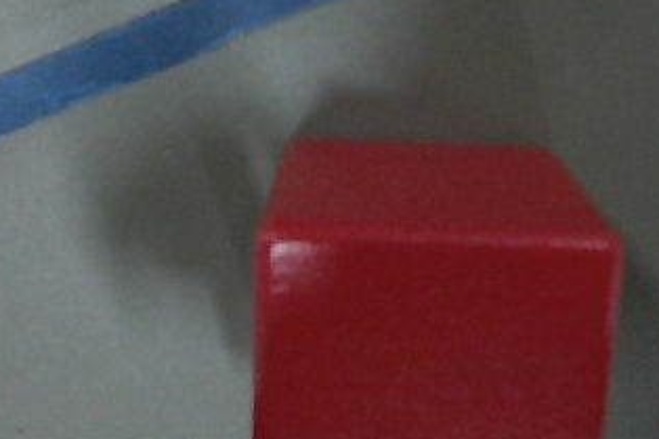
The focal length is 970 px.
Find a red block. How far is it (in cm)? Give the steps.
Location: (437, 280)
Edges: (257, 340), (610, 353)
Span in the image = sqrt((610 - 257)^2 + (353 - 340)^2) = 353 px
Real span: about 4.4 cm
Distance from the camera = focal length * real span / span in the image = 970 * 4.4 / 353 = 12.1 cm
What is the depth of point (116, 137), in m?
0.160
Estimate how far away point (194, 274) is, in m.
0.165
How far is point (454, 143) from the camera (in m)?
0.161
